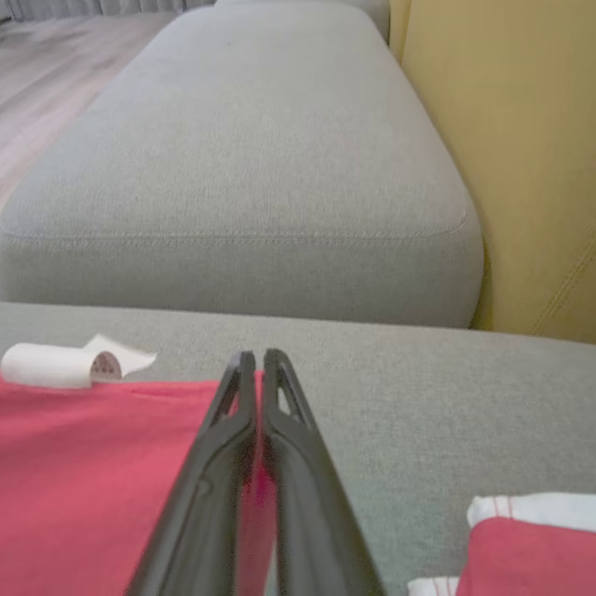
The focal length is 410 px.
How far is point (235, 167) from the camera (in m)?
0.44
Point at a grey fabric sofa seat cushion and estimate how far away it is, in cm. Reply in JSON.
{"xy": [248, 191], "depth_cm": 41.8}
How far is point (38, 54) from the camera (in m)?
2.23
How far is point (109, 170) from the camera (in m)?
0.46
